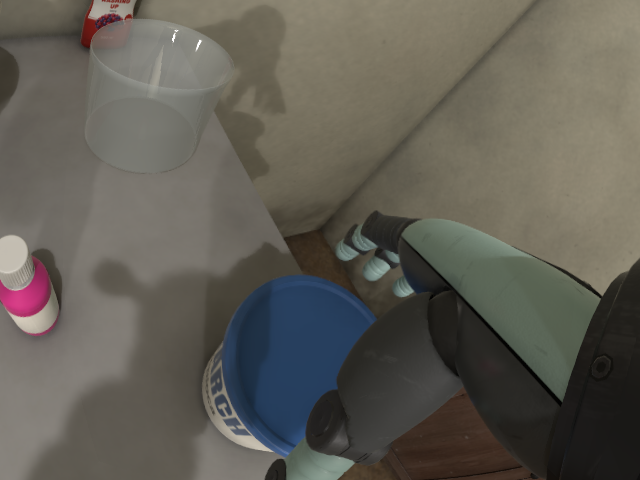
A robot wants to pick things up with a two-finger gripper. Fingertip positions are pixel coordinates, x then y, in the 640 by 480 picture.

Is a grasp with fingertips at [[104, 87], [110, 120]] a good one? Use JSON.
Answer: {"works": false, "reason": "slips"}

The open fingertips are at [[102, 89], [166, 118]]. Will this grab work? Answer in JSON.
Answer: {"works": false, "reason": "finger_hits_object"}

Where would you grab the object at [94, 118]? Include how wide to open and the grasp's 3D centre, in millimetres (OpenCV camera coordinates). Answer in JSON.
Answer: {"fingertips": [[80, 108], [117, 87]], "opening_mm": 49, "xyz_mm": [-191, -124, 220]}

